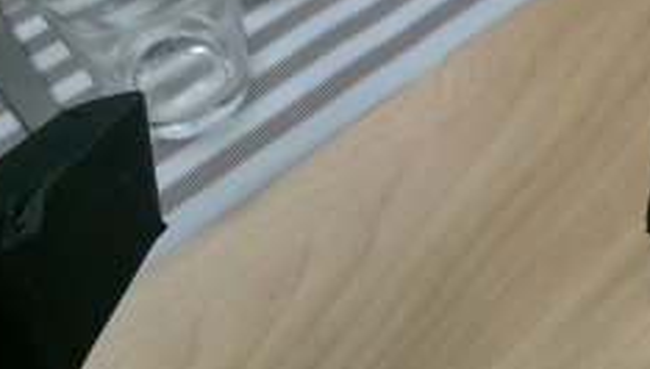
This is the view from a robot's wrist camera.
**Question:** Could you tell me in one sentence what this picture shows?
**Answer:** A close, slightly blurry view of a light wooden surface with a clear drinking glass on a striped grey-and-white mat, and a dark gripper finger at the left edge.

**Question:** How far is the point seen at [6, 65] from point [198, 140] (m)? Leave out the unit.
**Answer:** 0.105

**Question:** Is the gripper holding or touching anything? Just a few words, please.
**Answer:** Nothing that can be seen

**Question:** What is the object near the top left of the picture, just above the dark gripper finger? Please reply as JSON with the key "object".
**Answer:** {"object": "clear drinking glass"}

